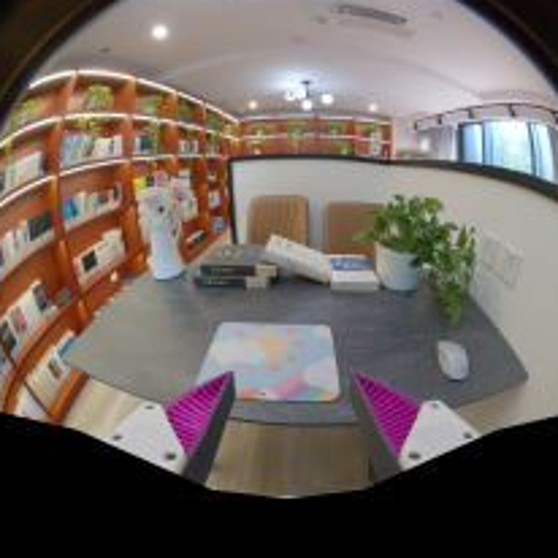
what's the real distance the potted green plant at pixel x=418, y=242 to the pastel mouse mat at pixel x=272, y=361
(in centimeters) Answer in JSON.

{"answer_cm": 44.6}

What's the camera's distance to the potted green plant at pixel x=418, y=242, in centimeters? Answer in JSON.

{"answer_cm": 51.4}

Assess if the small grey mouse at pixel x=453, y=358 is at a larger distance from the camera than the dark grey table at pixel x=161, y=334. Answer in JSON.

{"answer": false}

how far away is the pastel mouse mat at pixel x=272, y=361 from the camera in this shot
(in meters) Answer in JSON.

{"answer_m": 0.433}

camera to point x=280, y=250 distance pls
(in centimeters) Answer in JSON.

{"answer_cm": 70.3}

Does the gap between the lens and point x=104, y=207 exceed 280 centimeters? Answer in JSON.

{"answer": false}

